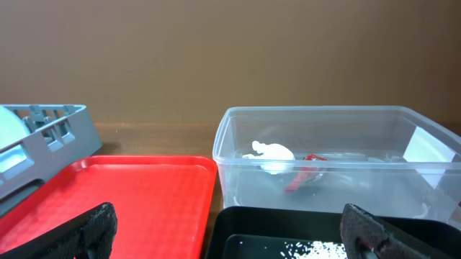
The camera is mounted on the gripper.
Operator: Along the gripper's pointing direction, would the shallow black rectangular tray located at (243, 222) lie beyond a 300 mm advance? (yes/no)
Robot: No.
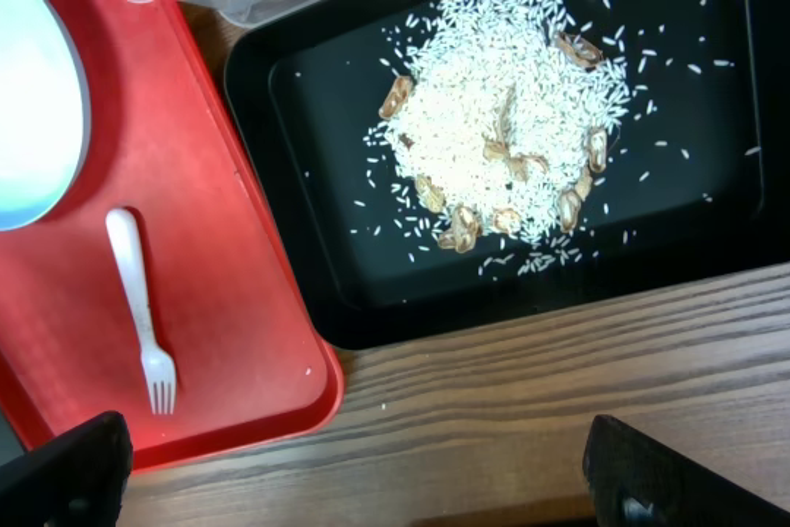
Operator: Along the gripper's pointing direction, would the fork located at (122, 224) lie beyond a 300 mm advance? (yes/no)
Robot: No.
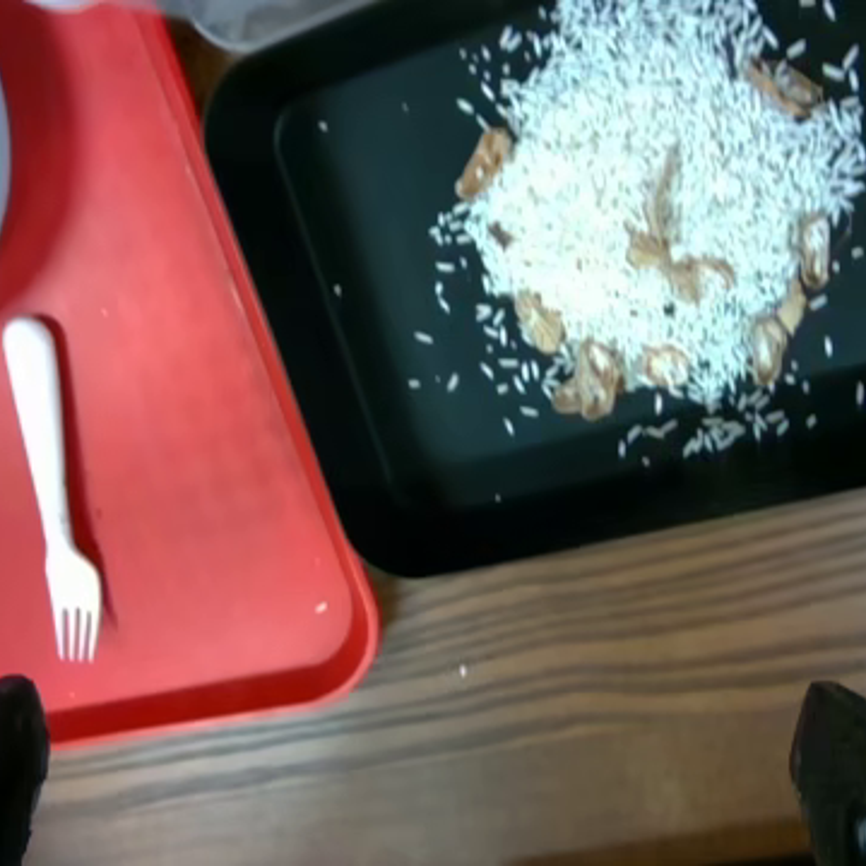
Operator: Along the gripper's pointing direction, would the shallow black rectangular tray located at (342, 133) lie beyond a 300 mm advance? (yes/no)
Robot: No.
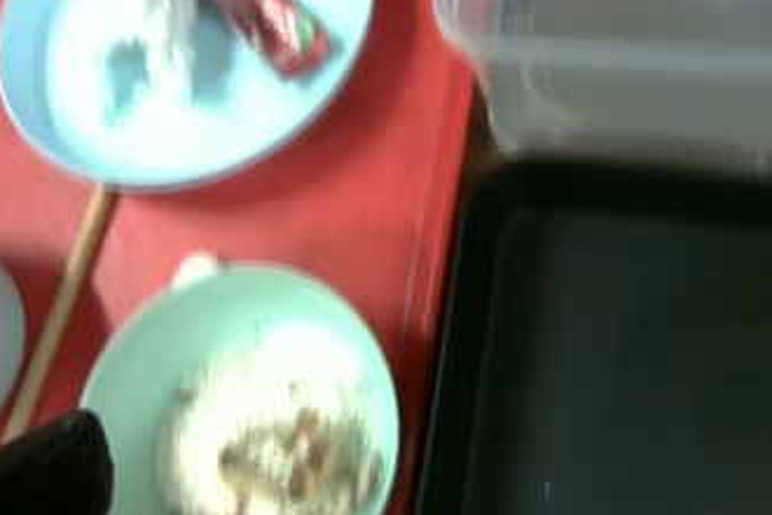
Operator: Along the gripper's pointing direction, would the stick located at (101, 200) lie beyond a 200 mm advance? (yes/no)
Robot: Yes.
